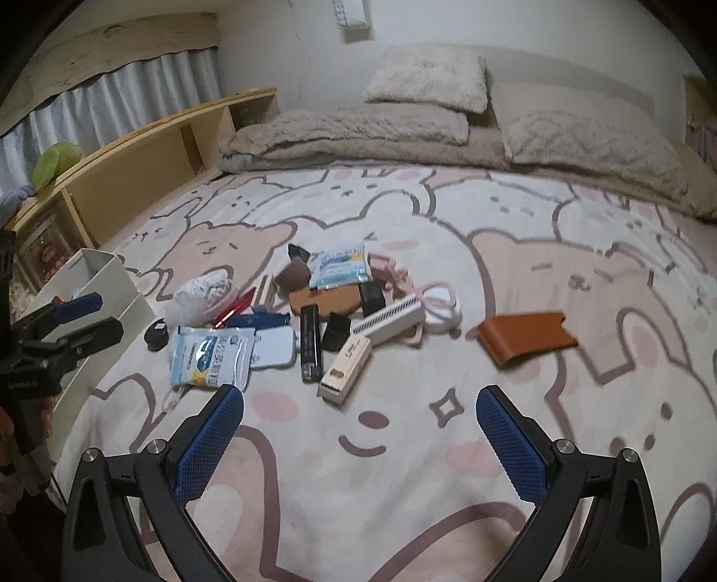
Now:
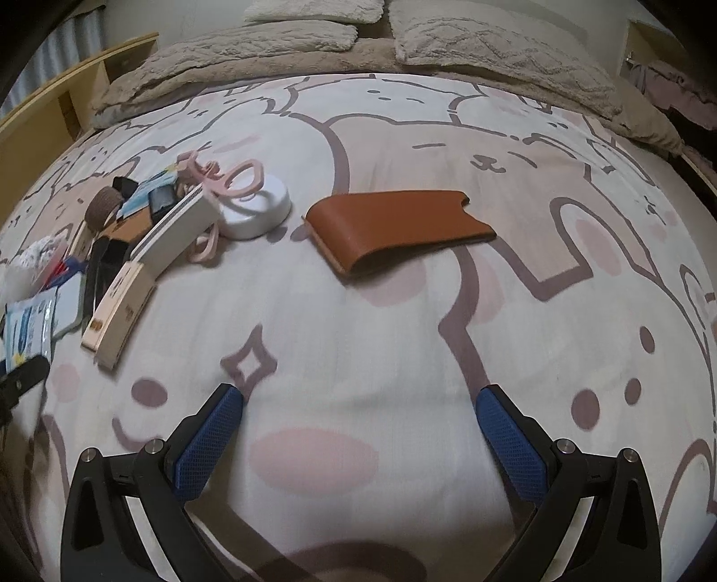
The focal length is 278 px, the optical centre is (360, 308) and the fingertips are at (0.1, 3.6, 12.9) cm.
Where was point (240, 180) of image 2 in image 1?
[435, 294]
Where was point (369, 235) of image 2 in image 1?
[514, 344]
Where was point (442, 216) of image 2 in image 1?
[550, 332]
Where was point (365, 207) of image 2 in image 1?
[511, 326]
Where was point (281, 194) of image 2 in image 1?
[458, 307]
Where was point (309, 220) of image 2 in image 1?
[481, 331]
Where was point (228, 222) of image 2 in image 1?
[427, 321]
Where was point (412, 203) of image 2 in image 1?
[535, 323]
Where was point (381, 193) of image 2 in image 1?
[518, 315]
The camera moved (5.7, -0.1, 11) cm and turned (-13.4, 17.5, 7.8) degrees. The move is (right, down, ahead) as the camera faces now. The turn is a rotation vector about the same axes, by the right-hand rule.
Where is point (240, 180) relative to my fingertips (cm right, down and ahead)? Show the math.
In image 1: (435, 294)
Lens distortion: too large to triangulate
Depth by eye: about 15.6 cm
Right of the camera: about -7.9 cm
Down from the camera: about -8.4 cm
From the fingertips = (right, down, depth) - fingertips = (-7.9, -8.4, 15.6) - (0.1, 3.6, 12.9) = (-8.0, -12.0, 2.7) cm
Between the fingers? no
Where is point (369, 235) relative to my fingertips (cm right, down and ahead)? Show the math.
In image 1: (514, 344)
Lens distortion: too large to triangulate
Depth by eye: about 13.1 cm
Right of the camera = (x - centre x) * depth / focal length = (369 - 360) * 13.1 / 278 = 0.4 cm
Down from the camera = (y - centre y) * depth / focal length = (235 - 308) * 13.1 / 278 = -3.4 cm
From the fingertips = (right, down, depth) - fingertips = (0.4, -3.4, 13.1) - (0.1, 3.6, 12.9) = (0.3, -7.0, 0.2) cm
Between the fingers? no
